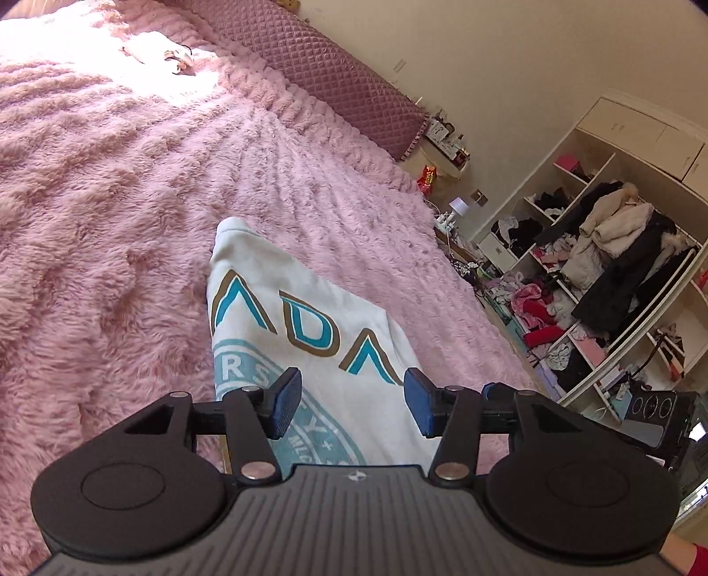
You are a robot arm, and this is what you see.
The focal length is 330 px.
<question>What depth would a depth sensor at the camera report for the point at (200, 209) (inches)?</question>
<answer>15.2 in</answer>
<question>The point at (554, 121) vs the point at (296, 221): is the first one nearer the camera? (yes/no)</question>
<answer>no</answer>
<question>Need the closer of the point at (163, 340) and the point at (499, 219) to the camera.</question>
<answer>the point at (163, 340)</answer>
